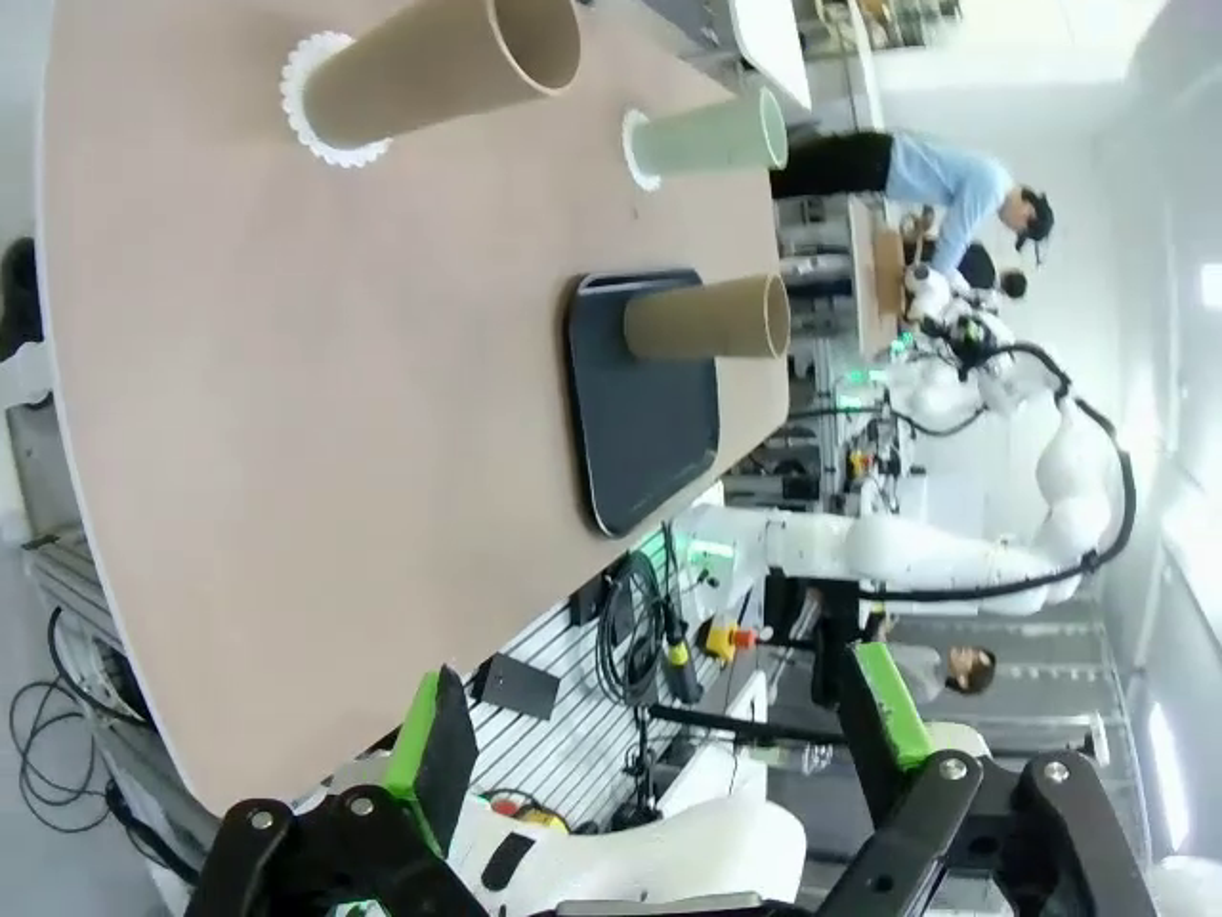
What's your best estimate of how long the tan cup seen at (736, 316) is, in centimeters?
17.0 cm.

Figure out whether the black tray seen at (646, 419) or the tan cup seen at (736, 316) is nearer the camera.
The tan cup.

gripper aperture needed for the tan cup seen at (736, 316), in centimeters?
7.0 cm.

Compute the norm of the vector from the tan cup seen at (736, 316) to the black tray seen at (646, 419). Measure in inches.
6.8 in.

